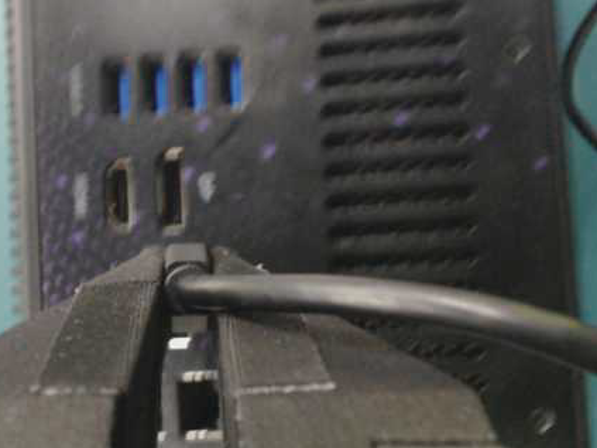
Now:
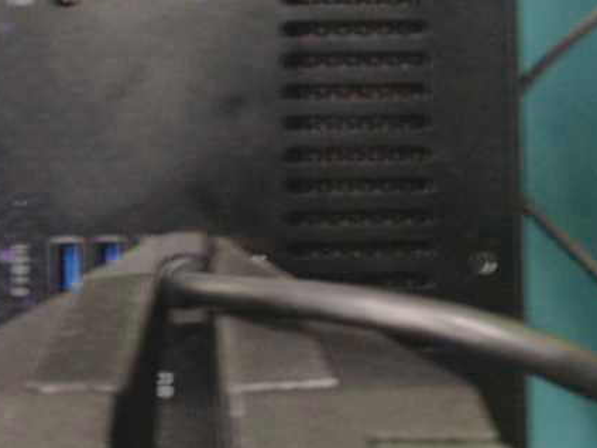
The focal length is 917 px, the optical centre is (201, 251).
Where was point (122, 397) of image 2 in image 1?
on the gripper
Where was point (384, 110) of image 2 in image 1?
out of view
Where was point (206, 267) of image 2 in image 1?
on the gripper
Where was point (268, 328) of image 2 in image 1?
on the gripper
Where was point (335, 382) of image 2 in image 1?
on the gripper
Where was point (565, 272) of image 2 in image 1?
out of view
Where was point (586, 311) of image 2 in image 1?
out of view
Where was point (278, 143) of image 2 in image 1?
out of view
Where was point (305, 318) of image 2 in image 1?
on the gripper
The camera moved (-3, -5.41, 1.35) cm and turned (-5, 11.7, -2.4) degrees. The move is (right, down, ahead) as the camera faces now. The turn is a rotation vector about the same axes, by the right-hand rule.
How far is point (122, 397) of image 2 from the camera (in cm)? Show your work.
Same point in image 1: it moves with the camera, so can't triangulate
Depth ≈ 9.8 cm
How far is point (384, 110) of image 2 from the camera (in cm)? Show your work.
Same point in image 1: out of view, so can't triangulate
Depth ≈ 18.3 cm
